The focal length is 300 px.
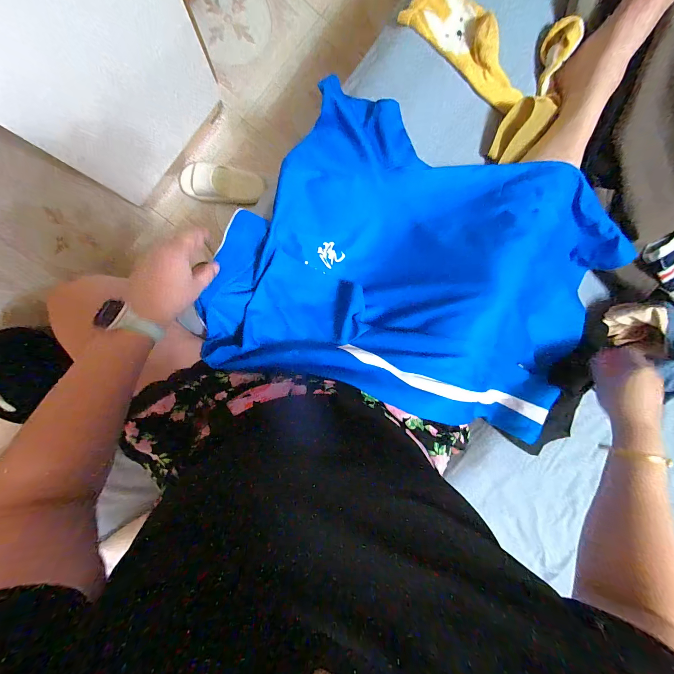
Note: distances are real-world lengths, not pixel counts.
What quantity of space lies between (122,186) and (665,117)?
3.674 feet

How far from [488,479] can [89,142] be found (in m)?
1.10

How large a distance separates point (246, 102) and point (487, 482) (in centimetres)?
123.2

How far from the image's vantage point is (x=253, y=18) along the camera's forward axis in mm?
910

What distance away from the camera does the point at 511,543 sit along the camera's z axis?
626 mm

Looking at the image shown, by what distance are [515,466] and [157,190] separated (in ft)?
3.86

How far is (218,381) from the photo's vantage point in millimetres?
463

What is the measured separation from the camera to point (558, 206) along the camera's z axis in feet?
1.45

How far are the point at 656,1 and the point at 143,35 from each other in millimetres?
840

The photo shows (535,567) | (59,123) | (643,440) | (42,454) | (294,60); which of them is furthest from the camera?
(294,60)

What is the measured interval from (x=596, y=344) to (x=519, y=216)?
297 mm

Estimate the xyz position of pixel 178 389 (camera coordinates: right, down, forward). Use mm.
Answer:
(-234, 77, 439)

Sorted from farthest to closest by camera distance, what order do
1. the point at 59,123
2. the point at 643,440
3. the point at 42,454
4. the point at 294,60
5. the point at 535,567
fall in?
the point at 294,60, the point at 535,567, the point at 59,123, the point at 643,440, the point at 42,454

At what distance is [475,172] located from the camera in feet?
1.53

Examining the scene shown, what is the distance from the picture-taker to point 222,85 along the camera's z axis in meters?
0.91

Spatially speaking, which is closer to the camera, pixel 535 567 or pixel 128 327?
pixel 128 327

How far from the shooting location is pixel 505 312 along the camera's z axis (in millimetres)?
433

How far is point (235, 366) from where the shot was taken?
1.561 ft

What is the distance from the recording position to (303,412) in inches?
15.88

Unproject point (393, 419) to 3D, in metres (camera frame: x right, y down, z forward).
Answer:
(0.079, 0.116, 0.418)

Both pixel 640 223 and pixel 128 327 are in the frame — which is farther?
pixel 640 223

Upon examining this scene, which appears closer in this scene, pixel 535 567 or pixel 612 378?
pixel 612 378

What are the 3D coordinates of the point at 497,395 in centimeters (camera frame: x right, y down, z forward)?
(30.1, 11.0, 55.7)
